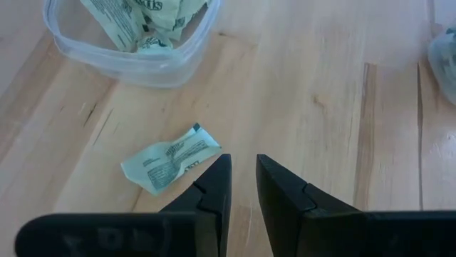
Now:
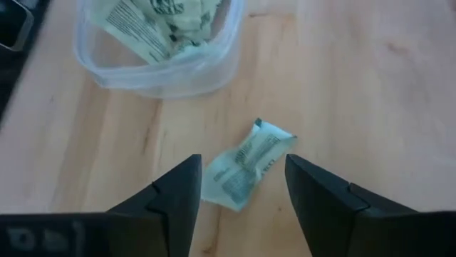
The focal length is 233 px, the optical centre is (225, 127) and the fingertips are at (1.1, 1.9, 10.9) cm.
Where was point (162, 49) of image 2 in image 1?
[132, 35]
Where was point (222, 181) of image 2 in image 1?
[150, 167]
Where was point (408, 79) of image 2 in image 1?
[318, 128]
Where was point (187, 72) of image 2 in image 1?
[148, 67]
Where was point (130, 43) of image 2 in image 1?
[102, 20]
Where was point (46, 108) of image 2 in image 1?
out of view
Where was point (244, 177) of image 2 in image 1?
[169, 169]
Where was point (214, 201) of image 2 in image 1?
[137, 182]
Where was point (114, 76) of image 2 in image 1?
[77, 47]
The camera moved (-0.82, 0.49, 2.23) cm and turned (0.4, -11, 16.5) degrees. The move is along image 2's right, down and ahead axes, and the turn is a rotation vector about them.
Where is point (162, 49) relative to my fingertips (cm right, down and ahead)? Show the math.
Match in image 1: (132, 35)
Lens distortion: small
Without the rotation = (132, 35) rotated by (-0.4, 11, -16.5) degrees = (160, 65)
Parallax in y = 65 − 49 = 16 px
Pixels from centre = 65 − 127 = -62 px
Depth = (focal length × move down − pixels from centre × move ahead) ÷ parallax = (233 × 0.49 − (-62) × 2.23) ÷ 16 = (114.17 − (-138.26)) ÷ 16 = 252.43 ÷ 16 = 15.8 cm
Right of the camera = (x − centre x) × depth ÷ focal length = (162 − 225) × 15.8 ÷ 233 = -4.3 cm
Down from the camera = (y − centre y) × depth ÷ focal length = (49 − 127) × 15.8 ÷ 233 = -5.3 cm
From the fingertips = (right, down, depth) − fingertips = (-4.3, -5.3, 15.8) − (1.1, 1.9, 10.9) = (-5.4, -7.2, 4.9) cm
If I closed now, would that point be between the fingertips? no
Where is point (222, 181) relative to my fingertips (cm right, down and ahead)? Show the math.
Match in image 1: (150, 167)
Lens distortion: small
Without the rotation = (150, 167) rotated by (-0.4, 11, -16.5) degrees = (210, 180)
Parallax in x = 210 − 222 = -12 px
Pixels from centre = 210 − 225 = -15 px
Depth = (focal length × move right − pixels from centre × move ahead) ÷ parallax = (233 × (-0.82) − (-15) × 2.23) ÷ (-12) = (-191.06 − (-33.45)) ÷ (-12) = -157.61 ÷ (-12) = 13.1 cm
Right of the camera = (x − centre x) × depth ÷ focal length = (222 − 225) × 13.1 ÷ 233 = -0.2 cm
Down from the camera = (y − centre y) × depth ÷ focal length = (181 − 127) × 13.1 ÷ 233 = 3.0 cm
From the fingertips = (right, down, depth) − fingertips = (-0.2, 3.0, 13.1) − (1.1, 1.9, 10.9) = (-1.3, 1.1, 2.2) cm
If I closed now, would that point be between the fingertips? no
